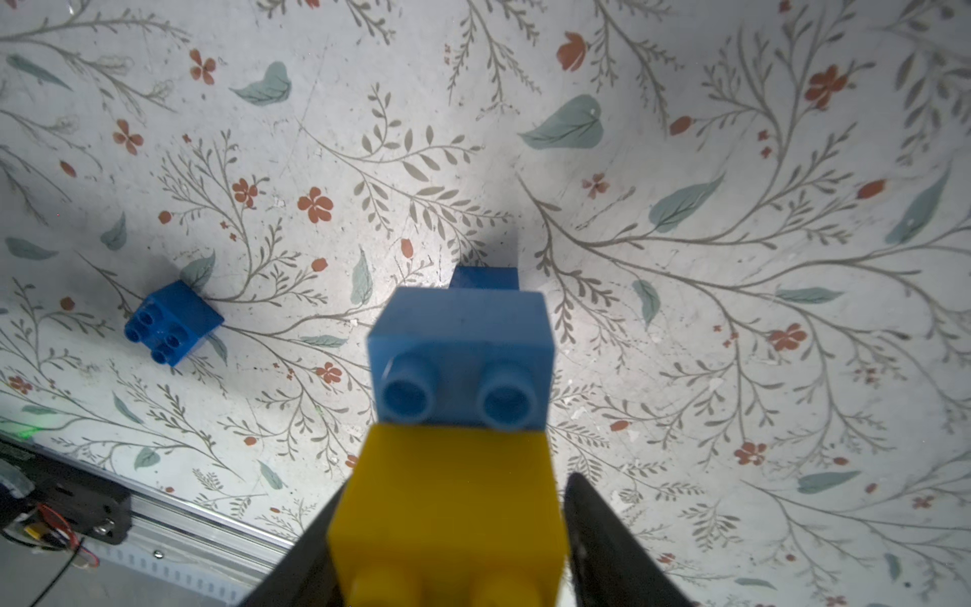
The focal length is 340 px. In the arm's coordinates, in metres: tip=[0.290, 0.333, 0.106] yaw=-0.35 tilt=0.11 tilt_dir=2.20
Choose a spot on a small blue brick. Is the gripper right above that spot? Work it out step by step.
Small blue brick: pixel (470, 276)
Spot straight below the gripper: (490, 323)
Gap right in the picture: about -0.009 m
Gap up in the picture: about 0.031 m
Picture right, in the arm's axes = (cos(yaw), sin(yaw)) = (cos(-0.35), sin(-0.35)) = (0.939, -0.343)
Picture up, in the arm's axes = (-sin(yaw), cos(yaw)) = (0.343, 0.939)
Move = gap right * picture right + gap up * picture up = -0.009 * (0.939, -0.343) + 0.031 * (0.343, 0.939) = (0.002, 0.032) m
Target = tip + move = (0.290, 0.333) + (0.002, 0.032) = (0.292, 0.365) m
Distance to move = sqrt(0.002^2 + 0.032^2) = 0.032 m
Lined up (within 0.02 m)? 0.032 >= 0.02, so no
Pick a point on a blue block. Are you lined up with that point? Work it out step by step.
Blue block: pixel (173, 319)
Spot straight below the gripper: (490, 323)
Gap right in the picture: about -0.166 m
Gap up in the picture: about 0.003 m
Picture right, in the arm's axes = (cos(yaw), sin(yaw)) = (cos(-0.35), sin(-0.35)) = (0.939, -0.343)
Picture up, in the arm's axes = (-sin(yaw), cos(yaw)) = (0.343, 0.939)
Move = gap right * picture right + gap up * picture up = -0.166 * (0.939, -0.343) + 0.003 * (0.343, 0.939) = (-0.155, 0.060) m
Target = tip + move = (0.290, 0.333) + (-0.155, 0.060) = (0.135, 0.393) m
Distance to move = sqrt((-0.155)^2 + 0.060^2) = 0.166 m
Lined up (within 0.02 m)? 0.166 >= 0.02, so no
